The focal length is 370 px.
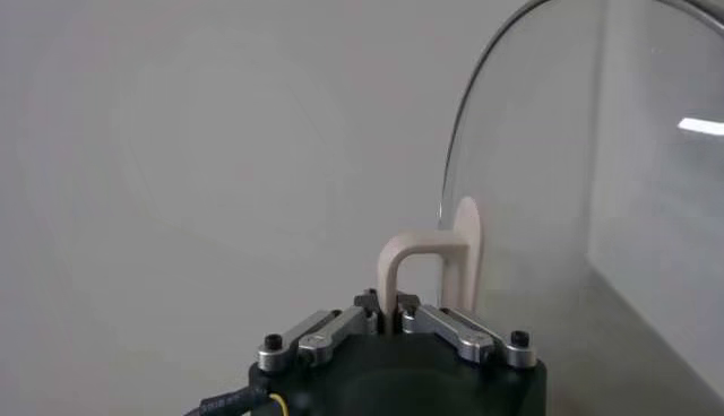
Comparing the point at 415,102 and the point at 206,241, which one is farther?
the point at 206,241

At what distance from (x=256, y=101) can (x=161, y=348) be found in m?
0.577

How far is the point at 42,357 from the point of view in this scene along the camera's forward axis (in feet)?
2.781

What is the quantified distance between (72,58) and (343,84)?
0.456 m

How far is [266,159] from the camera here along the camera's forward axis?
0.635 meters

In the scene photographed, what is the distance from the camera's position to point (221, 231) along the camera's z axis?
0.683m

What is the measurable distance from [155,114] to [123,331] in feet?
1.597

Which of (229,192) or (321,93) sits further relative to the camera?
(229,192)

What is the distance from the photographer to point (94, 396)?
2.837 feet

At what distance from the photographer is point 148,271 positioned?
74.0 centimetres

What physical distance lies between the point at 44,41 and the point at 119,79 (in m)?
0.132

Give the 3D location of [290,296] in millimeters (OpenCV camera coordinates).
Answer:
(-145, 163, 713)

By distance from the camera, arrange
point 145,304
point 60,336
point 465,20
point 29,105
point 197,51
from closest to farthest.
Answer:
point 465,20
point 197,51
point 29,105
point 145,304
point 60,336

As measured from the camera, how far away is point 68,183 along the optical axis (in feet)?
2.282

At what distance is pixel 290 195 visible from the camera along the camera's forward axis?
2.119 feet

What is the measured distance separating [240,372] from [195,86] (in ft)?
1.908

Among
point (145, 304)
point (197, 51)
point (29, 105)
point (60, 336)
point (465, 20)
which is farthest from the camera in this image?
point (60, 336)

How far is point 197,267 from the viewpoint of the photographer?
2.358 ft

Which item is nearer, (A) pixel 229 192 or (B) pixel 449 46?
(B) pixel 449 46

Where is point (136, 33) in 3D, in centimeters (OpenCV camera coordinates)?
(-37.0, -28.7, 59.3)

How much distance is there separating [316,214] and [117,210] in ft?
1.280

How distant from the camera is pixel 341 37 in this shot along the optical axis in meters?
0.575

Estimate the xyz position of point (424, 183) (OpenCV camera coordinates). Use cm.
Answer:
(9.8, -4.6, 61.6)
